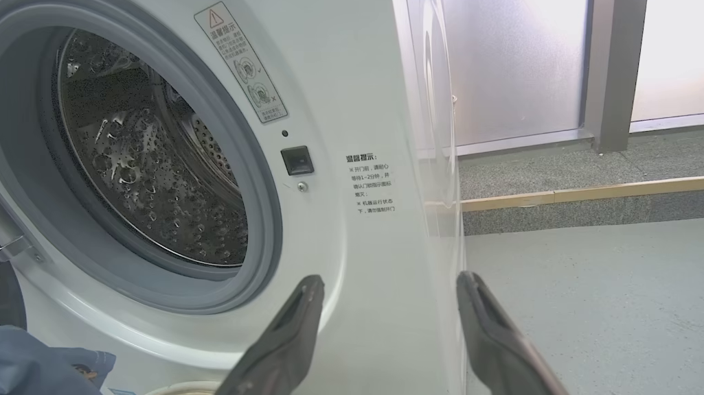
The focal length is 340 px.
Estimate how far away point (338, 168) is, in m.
0.25
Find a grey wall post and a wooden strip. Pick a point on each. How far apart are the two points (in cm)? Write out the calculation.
Grey wall post: at (621, 49), depth ≈ 91.2 cm
Wooden strip: at (683, 186), depth ≈ 83.9 cm
Gap in the image plane ≈ 40.8 cm
Depth gap = 91.2 - 83.9 = 7.3 cm
Distance = √(gap in the image plane² + depth gap²) = √(40.8² + 7.3²) = 41.4 cm
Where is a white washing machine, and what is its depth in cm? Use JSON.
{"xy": [295, 87], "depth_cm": 22.7}
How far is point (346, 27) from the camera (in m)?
0.20
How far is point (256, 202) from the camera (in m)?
0.30
